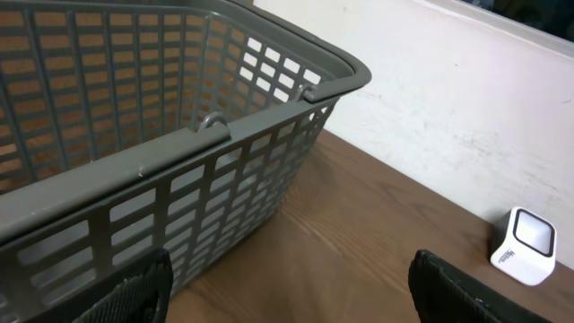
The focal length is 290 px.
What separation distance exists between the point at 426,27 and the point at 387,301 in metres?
0.53

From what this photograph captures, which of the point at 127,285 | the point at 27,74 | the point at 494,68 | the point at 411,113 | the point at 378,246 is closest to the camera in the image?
the point at 127,285

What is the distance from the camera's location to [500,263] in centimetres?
53.8

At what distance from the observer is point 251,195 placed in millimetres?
299

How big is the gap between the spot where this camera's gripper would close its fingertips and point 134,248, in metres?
0.15

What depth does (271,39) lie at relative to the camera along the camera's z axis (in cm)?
40.5

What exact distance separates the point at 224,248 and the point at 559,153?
0.64 metres

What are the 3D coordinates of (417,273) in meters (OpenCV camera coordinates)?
(0.040, 0.035, 0.090)

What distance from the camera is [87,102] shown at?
36.6 centimetres

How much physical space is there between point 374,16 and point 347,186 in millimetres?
375

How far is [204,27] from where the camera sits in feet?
1.45

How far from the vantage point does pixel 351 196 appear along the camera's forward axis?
596 mm

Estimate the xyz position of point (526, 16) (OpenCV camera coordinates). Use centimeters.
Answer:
(44.5, -27.1, 53.9)

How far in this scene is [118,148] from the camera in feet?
1.44

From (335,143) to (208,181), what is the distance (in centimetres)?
57.4

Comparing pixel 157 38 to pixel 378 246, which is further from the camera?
pixel 378 246

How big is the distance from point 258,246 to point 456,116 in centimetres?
49.7

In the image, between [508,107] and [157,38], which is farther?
[508,107]

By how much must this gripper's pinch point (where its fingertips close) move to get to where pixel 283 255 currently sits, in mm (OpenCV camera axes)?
(-6, 107, 344)

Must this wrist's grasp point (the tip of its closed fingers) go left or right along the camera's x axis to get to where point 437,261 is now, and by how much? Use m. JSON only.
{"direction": "right", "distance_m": 0.042}

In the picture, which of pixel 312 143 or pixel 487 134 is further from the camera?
pixel 487 134

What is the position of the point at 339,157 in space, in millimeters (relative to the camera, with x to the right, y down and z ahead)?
(122, -11, 697)

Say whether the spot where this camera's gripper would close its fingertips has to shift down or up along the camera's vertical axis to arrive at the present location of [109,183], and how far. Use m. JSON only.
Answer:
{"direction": "up", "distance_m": 0.025}

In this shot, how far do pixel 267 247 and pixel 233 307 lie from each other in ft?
0.34

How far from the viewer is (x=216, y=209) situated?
24.9 centimetres

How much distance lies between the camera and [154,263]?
87 mm

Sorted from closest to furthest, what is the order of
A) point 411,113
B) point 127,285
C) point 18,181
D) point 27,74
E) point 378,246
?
1. point 127,285
2. point 27,74
3. point 18,181
4. point 378,246
5. point 411,113
